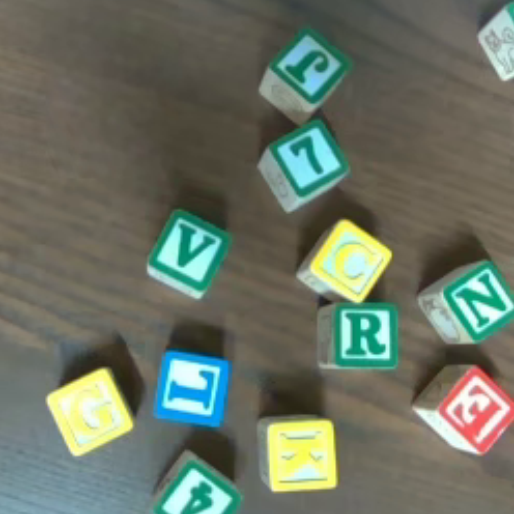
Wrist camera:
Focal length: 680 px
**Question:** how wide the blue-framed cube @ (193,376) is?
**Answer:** 3.2 cm

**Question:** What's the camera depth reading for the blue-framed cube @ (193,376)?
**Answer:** 30.4 cm

